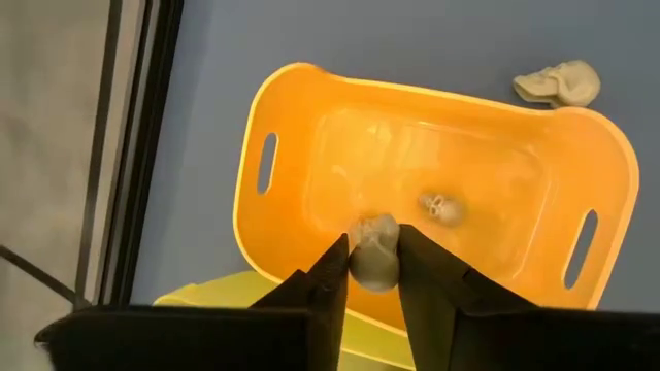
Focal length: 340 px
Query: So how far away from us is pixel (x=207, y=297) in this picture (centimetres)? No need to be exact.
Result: around 19 cm
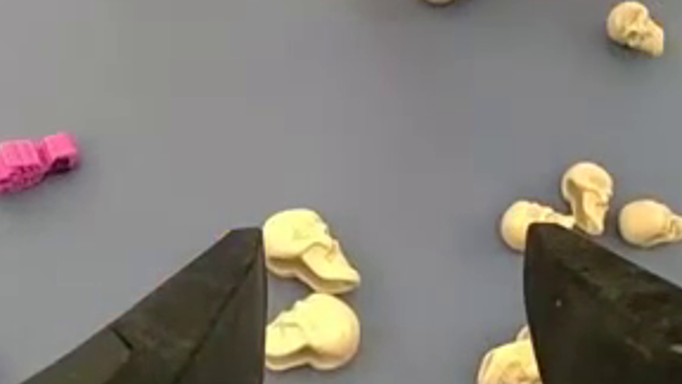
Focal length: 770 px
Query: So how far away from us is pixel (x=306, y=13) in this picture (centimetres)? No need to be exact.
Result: around 30 cm
